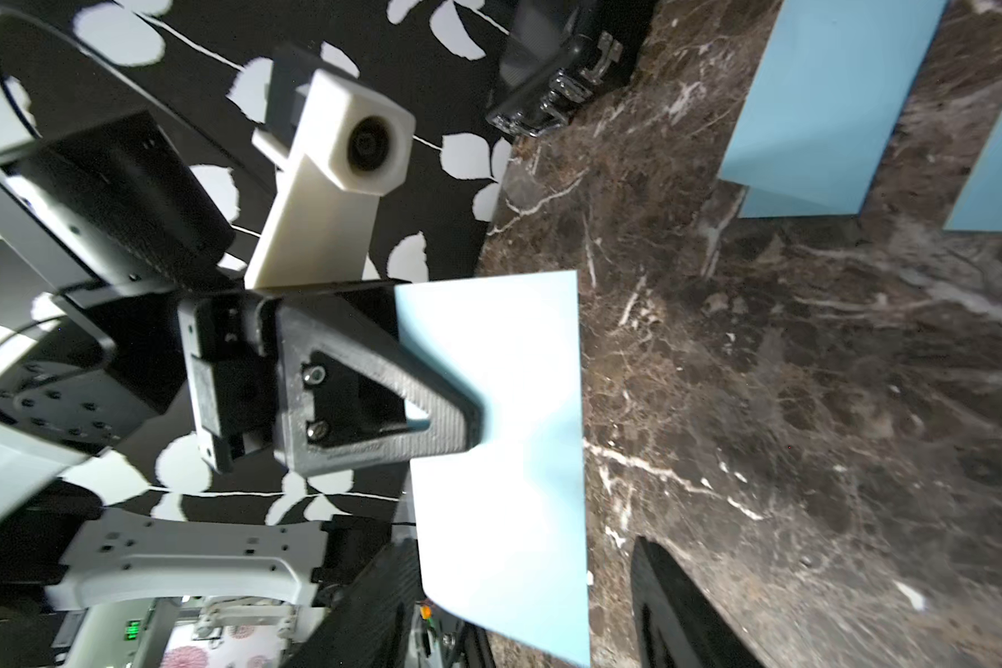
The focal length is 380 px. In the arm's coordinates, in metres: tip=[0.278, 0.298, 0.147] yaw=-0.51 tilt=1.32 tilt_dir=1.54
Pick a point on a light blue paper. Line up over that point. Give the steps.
Light blue paper: at (498, 498)
Where the gripper would land: (820, 576)
Error right in the image ≈ -0.017 m
Error up in the image ≈ 0.017 m
Image right, in the arm's axes = (cos(yaw), sin(yaw)) = (cos(-0.51), sin(-0.51)) = (0.873, -0.488)
Image up, in the arm's axes = (-sin(yaw), cos(yaw)) = (0.488, 0.873)
Move = error right · image right + error up · image up = -0.017 · (0.873, -0.488) + 0.017 · (0.488, 0.873) = (-0.007, 0.023) m
Goal = tip + move = (0.278, 0.298) + (-0.007, 0.023) = (0.271, 0.321) m
Distance to move = √((-0.007)² + 0.023²) = 0.024 m
Lined up already (within 0.02 m)? 0.024 ≥ 0.02, so no
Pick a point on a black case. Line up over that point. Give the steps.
Black case: at (577, 38)
Where the gripper would land: (820, 576)
Error right in the image ≈ -0.006 m
Error up in the image ≈ 0.375 m
Image right, in the arm's axes = (cos(yaw), sin(yaw)) = (cos(-0.51), sin(-0.51)) = (0.873, -0.488)
Image up, in the arm's axes = (-sin(yaw), cos(yaw)) = (0.488, 0.873)
Move = error right · image right + error up · image up = -0.006 · (0.873, -0.488) + 0.375 · (0.488, 0.873) = (0.178, 0.330) m
Goal = tip + move = (0.278, 0.298) + (0.178, 0.330) = (0.456, 0.628) m
Distance to move = √(0.178² + 0.330²) = 0.375 m
Lined up already (within 0.02 m)? 0.375 ≥ 0.02, so no
